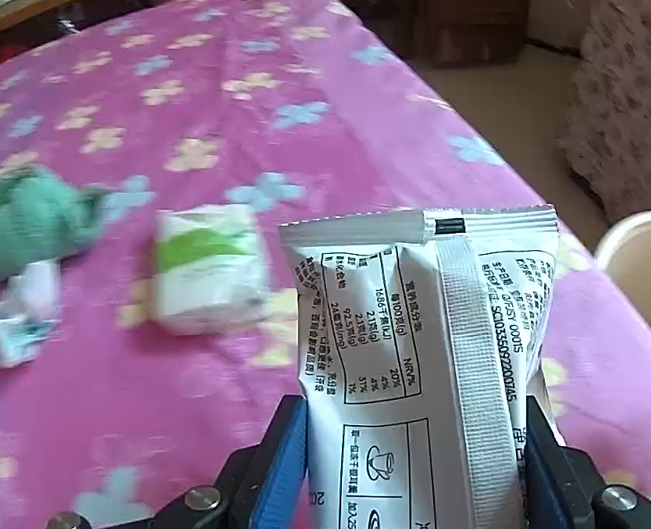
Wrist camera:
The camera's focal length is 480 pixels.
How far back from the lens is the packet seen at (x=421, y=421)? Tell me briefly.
The packet seen at (x=421, y=421) is at a depth of 10 cm.
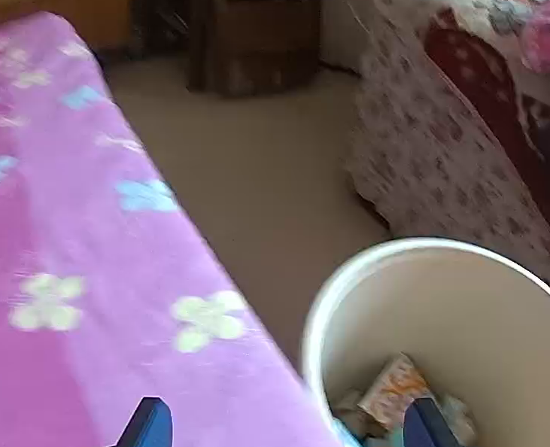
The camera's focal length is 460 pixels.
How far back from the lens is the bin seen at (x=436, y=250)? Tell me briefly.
The bin seen at (x=436, y=250) is at a depth of 39 cm.
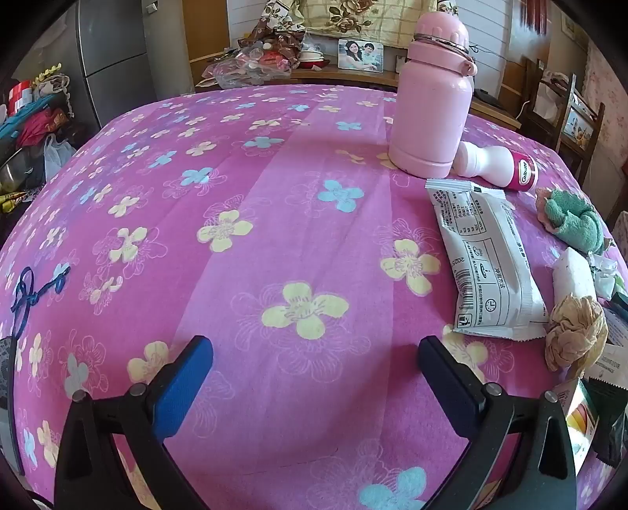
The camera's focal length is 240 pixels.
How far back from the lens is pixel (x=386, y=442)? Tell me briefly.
Pixel (x=386, y=442) is at a depth of 8 cm.
